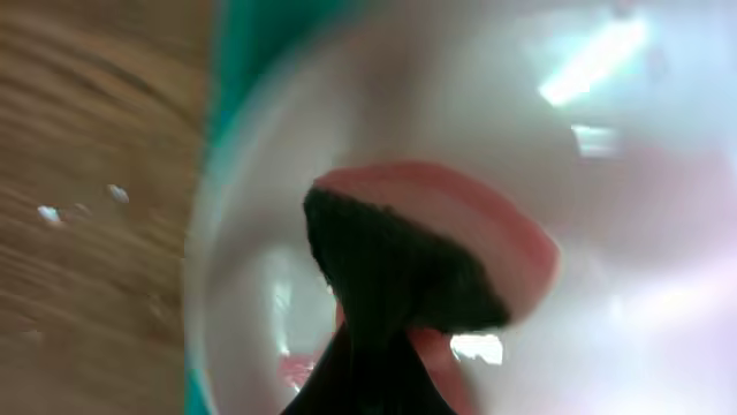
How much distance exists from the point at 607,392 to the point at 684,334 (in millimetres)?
24

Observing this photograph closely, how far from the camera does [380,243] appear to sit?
89 millimetres

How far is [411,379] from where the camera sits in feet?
0.212

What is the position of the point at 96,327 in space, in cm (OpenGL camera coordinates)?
(-9.7, -4.2, -13.2)

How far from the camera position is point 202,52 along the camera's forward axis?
0.095 meters

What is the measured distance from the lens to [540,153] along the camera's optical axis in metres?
0.085

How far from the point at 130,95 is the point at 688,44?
13.2 centimetres

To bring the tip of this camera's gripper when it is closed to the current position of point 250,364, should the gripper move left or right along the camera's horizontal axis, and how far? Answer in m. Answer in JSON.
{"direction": "left", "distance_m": 0.035}

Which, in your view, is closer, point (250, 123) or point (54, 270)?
point (250, 123)

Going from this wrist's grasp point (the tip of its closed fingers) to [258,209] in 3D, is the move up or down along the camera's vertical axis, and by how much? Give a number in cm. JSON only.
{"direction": "up", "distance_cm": 3.4}

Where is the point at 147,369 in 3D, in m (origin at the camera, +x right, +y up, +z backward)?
(-0.080, -0.058, -0.134)

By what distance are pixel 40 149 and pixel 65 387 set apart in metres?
0.095

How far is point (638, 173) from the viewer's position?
8.2 centimetres

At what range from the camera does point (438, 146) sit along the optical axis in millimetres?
88

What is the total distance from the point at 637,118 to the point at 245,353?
4.59 inches

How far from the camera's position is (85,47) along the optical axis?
0.100 m

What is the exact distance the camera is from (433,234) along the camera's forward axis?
90 millimetres

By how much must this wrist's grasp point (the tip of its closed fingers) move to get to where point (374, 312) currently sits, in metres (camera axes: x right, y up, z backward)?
(0.002, 0.011, 0.012)

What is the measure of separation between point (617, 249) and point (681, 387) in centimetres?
4.1

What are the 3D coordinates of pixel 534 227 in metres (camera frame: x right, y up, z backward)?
(0.040, -0.005, -0.090)

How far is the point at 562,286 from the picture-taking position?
0.309ft

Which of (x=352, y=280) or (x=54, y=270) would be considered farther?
(x=54, y=270)

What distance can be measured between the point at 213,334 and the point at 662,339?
12.0 centimetres

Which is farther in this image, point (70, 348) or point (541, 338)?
point (70, 348)

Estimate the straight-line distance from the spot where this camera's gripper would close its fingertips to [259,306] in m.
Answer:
0.033
